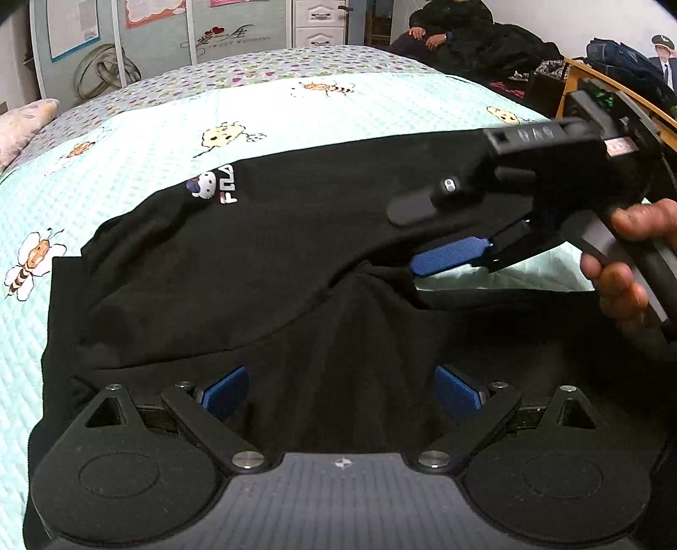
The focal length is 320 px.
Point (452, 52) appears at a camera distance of 139.8 centimetres.
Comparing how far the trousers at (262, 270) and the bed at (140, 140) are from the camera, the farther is the bed.
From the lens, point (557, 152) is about 11.0 centimetres away.
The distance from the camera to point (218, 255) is 24.5 centimetres.
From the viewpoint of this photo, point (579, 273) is 27.6 centimetres away.
